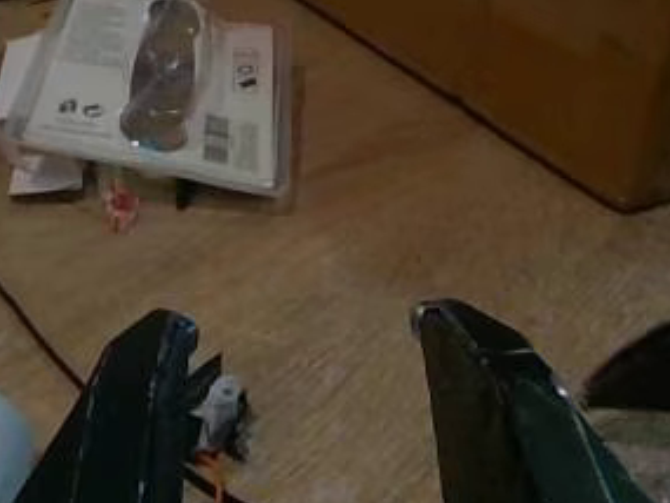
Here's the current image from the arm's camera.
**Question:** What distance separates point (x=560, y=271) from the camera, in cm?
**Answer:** 34.9 cm.

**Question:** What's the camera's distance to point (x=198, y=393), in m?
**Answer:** 0.257 m.

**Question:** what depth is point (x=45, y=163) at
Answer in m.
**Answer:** 0.343 m.

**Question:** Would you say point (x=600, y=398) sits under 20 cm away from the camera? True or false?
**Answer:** False.

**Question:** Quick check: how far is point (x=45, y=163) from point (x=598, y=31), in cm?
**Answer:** 21.4 cm.

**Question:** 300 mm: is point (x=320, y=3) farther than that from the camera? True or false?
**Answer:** True.

